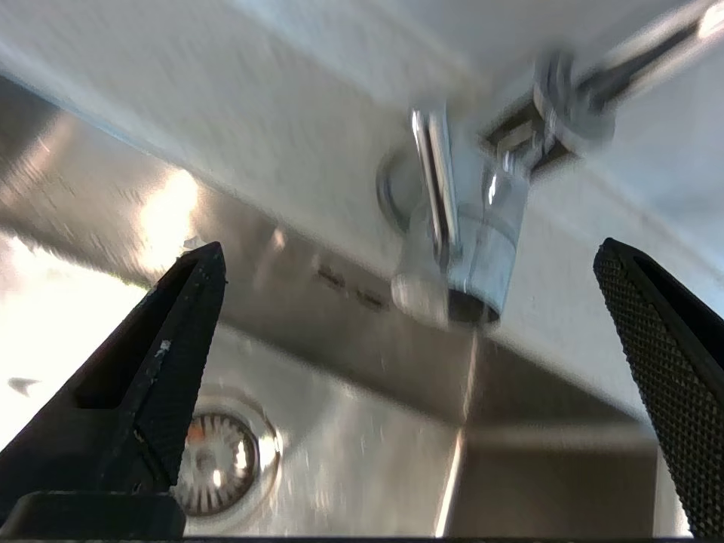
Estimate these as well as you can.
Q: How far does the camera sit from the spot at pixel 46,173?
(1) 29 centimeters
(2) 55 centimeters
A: 1
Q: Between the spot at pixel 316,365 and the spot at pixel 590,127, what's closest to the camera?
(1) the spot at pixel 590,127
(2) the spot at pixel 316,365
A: 1
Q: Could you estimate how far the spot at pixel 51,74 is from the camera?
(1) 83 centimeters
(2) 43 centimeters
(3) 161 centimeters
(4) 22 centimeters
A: 4
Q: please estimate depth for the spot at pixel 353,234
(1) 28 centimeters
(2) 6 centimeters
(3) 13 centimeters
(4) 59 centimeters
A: 1
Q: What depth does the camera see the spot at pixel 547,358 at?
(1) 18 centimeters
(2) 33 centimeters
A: 2
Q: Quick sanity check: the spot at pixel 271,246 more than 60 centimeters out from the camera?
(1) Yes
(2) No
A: 2
